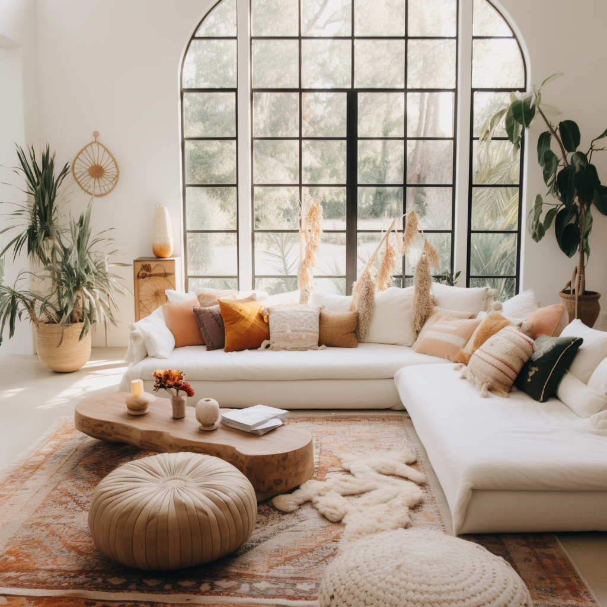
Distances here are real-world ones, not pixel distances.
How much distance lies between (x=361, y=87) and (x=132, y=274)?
2863 millimetres

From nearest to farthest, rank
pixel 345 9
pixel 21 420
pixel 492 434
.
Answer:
1. pixel 492 434
2. pixel 21 420
3. pixel 345 9

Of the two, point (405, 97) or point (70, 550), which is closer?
point (70, 550)

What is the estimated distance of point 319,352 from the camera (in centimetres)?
420

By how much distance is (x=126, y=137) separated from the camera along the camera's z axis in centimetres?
555

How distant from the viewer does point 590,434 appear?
8.49ft

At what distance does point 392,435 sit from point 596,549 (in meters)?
1.36

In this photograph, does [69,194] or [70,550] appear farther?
[69,194]

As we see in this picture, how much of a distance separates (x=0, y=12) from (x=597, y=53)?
5293mm

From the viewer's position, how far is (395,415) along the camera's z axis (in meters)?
3.91

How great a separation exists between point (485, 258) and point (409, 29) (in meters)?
2.31

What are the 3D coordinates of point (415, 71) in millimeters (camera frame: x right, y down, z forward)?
(1068, -2218, 5555)

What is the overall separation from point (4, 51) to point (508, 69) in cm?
469

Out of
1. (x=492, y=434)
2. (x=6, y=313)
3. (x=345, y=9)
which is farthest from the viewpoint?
(x=345, y=9)

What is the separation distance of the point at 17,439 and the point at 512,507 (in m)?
2.80

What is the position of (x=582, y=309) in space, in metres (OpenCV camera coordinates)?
(2.44, 0.05, 5.07)

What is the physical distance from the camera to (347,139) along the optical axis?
18.5 ft

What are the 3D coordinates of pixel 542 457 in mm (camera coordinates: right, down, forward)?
(960, 619, 2338)

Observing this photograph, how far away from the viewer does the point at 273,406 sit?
13.2ft

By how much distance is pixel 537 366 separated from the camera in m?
3.12

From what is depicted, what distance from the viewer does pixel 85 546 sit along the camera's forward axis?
7.67 feet

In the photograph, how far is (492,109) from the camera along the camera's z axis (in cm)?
556
